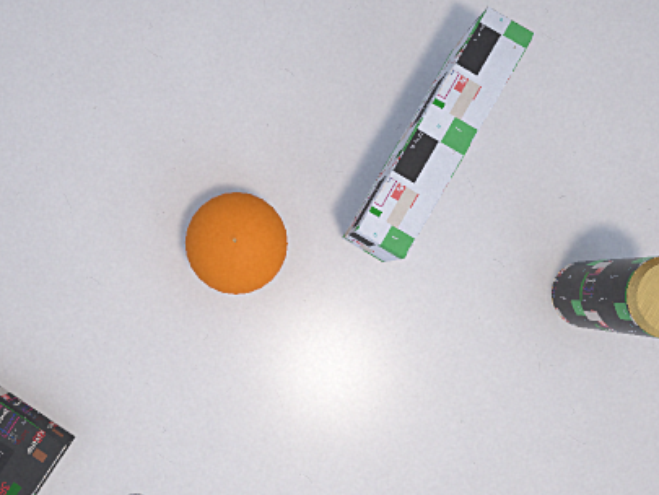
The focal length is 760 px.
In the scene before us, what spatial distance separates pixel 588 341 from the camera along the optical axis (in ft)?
2.060

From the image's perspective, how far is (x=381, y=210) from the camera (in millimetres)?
523

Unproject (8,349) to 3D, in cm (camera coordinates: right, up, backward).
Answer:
(-25.4, -8.1, -58.5)

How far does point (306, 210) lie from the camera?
612mm

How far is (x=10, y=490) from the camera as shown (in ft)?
1.798

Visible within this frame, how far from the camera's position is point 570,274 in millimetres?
598

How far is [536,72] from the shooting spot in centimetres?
63.4

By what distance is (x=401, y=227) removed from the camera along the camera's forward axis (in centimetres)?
52.3

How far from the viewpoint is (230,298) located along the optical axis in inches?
23.74

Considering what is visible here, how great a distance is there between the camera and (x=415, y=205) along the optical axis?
20.67 inches

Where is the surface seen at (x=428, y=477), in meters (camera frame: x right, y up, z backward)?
(0.078, -0.182, -0.611)
